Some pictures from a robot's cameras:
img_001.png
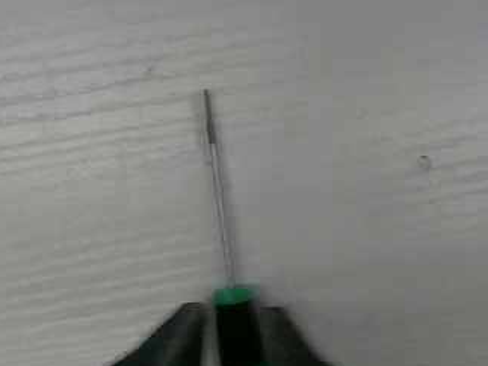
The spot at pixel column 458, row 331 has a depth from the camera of 14.4 centimeters.
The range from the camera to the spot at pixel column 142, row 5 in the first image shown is 14.7 centimeters.
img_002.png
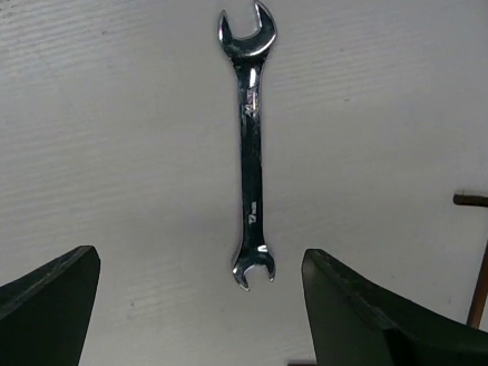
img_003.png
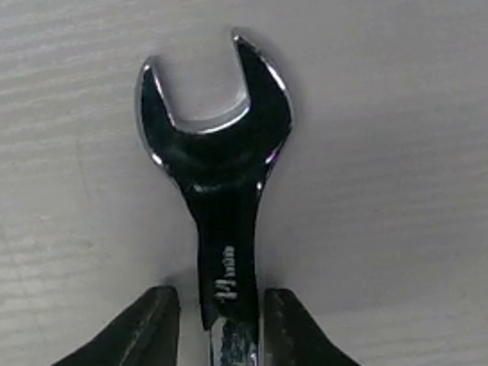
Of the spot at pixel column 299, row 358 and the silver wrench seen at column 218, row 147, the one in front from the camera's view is the spot at pixel column 299, row 358.
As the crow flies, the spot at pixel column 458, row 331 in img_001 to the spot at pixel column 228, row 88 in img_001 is 8.3 centimeters.
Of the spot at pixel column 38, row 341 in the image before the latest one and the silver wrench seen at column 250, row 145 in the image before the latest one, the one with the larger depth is the silver wrench seen at column 250, row 145 in the image before the latest one.
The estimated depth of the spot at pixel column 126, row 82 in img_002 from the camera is 21.3 centimeters.
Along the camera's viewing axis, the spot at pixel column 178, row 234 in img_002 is 23.3 centimeters out.
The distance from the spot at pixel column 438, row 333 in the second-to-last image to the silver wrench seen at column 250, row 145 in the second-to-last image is 16.3 centimeters.
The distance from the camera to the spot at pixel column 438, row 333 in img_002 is 7.7 centimeters.
